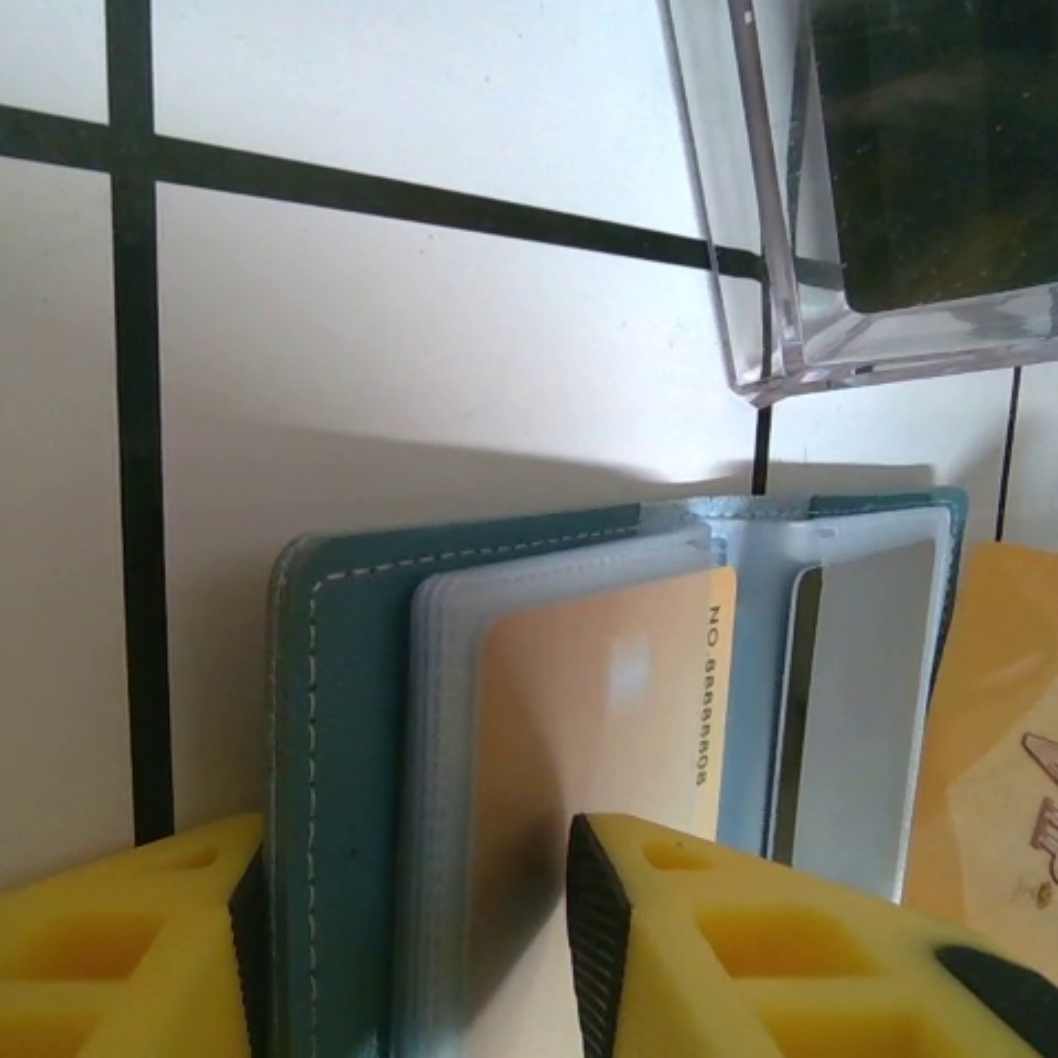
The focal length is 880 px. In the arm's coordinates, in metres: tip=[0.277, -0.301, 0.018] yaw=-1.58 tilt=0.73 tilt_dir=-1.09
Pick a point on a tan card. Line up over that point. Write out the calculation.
Tan card: pixel (602, 699)
Where the gripper would land: (432, 851)
Gap right in the picture ≈ 0.021 m
Gap up in the picture ≈ 0.014 m
Picture right, in the arm's axes = (cos(yaw), sin(yaw)) = (cos(-1.58), sin(-1.58)) = (-0.009, -1.000)
Picture up, in the arm's axes = (-sin(yaw), cos(yaw)) = (1.000, -0.009)
Move = gap right · picture right + gap up · picture up = 0.021 · (-0.009, -1.000) + 0.014 · (1.000, -0.009) = (0.014, -0.021) m
Target = tip + move = (0.277, -0.301) + (0.014, -0.021) = (0.291, -0.322) m
Distance to move = √(0.014² + (-0.021)²) = 0.025 m
Lined up before the move (within 0.02 m)? 0.025 ≥ 0.02, so no
